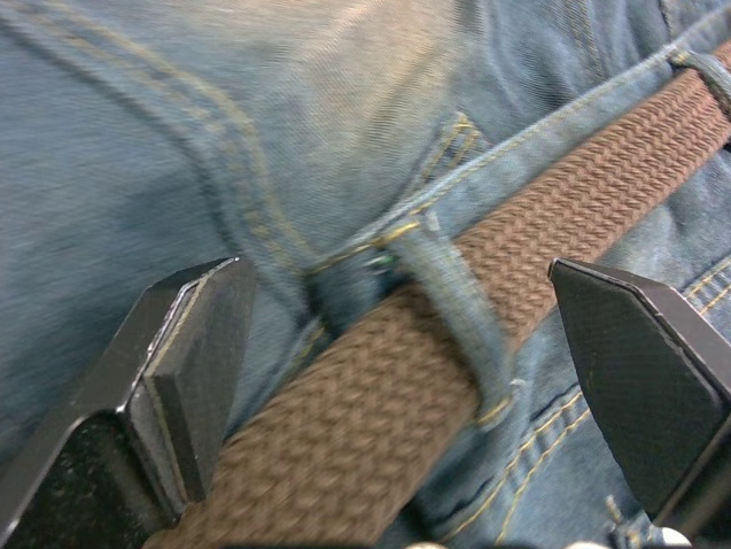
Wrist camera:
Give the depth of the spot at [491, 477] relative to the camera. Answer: 11.4 cm
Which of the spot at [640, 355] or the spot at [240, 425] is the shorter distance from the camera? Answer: the spot at [640, 355]
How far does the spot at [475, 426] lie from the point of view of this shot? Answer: 11.1 cm
